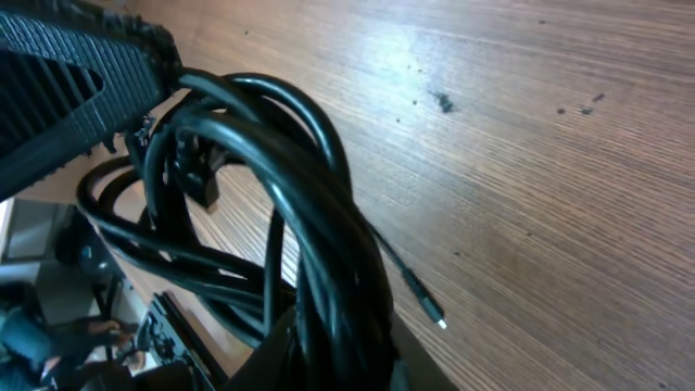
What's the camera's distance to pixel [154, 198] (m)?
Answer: 0.115
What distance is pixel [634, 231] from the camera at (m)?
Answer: 0.222
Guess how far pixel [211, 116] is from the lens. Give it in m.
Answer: 0.078
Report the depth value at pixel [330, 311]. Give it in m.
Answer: 0.067
